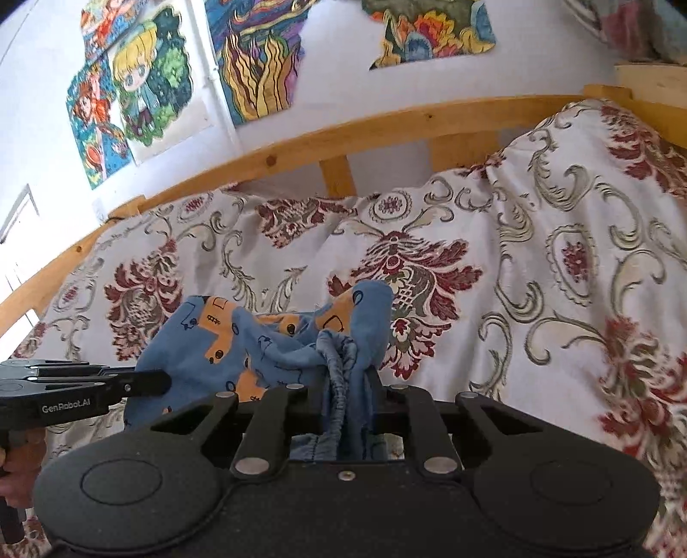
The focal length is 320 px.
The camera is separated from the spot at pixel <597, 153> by 10 inches.
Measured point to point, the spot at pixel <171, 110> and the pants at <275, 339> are 27 inches apart.
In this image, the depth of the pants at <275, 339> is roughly 6 inches.
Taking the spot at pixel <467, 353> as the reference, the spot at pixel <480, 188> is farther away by 6 inches.
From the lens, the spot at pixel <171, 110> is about 22 inches away.
